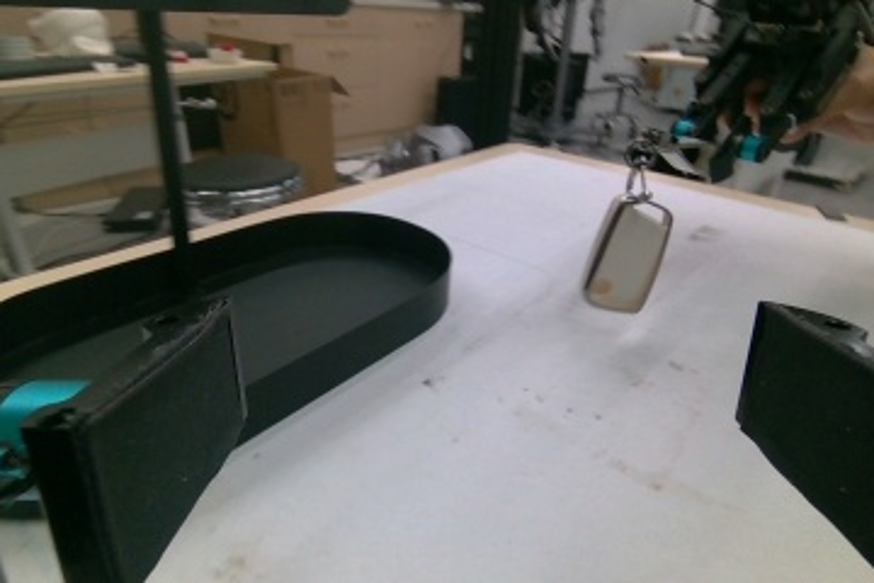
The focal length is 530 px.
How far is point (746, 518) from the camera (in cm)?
21.7
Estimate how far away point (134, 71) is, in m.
1.314
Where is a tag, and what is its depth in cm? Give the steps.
Pixel: (627, 251)
Endpoints: (609, 307), (645, 199)
Apparent size = sqrt((645 - 609)^2 + (307 - 199)^2) = 114 px
Actual size ≈ 7.1 cm
Depth = focal length * actual size / apparent size = 530 * 7.1 / 114 = 33.0 cm
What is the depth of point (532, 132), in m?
3.592
